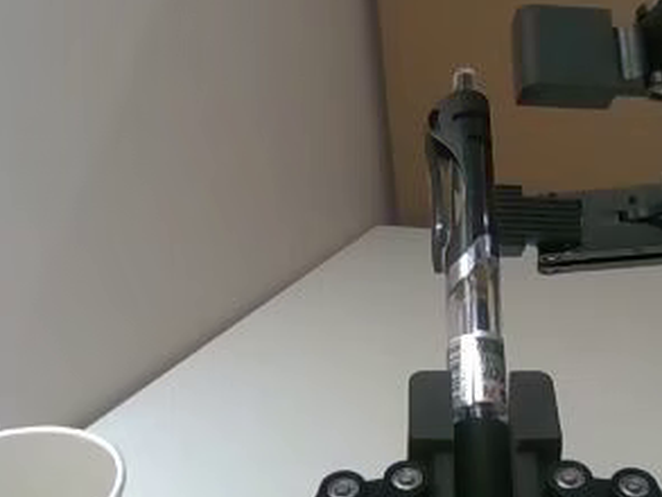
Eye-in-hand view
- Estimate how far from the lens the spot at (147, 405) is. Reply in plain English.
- The estimated depth of the spot at (147, 405) from the camera is 57.0 cm.
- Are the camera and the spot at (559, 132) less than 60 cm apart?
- No
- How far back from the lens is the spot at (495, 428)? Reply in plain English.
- The depth at the spot at (495, 428) is 15.4 cm.
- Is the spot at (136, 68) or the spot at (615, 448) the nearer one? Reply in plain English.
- Of the spot at (136, 68) and the spot at (615, 448), the lower depth value goes to the spot at (615, 448).
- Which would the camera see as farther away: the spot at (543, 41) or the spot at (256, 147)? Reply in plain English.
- In this photo, of the spot at (543, 41) and the spot at (256, 147), the more distant one is the spot at (256, 147).
